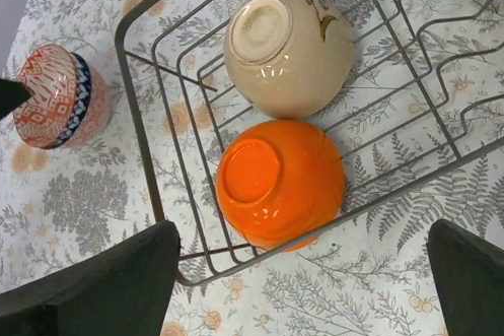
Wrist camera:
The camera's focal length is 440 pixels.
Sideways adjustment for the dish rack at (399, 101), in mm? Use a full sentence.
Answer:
Centering the tool tip on the dish rack at (399, 101) calls for a sideways translation of 82 millimeters right.
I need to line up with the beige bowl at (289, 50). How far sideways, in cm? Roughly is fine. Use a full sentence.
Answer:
The arm's lateral step to align the jaws with the beige bowl at (289, 50) is 1 centimeter left.
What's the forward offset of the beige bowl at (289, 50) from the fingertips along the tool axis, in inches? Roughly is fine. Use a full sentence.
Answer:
Projected onto the approach axis, the distance from the fingertips to the beige bowl at (289, 50) comes to 8 inches.
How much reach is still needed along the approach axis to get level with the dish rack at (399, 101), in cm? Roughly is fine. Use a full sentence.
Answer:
For the fingertips to be even with the dish rack at (399, 101), the arm must advance 21 centimeters.
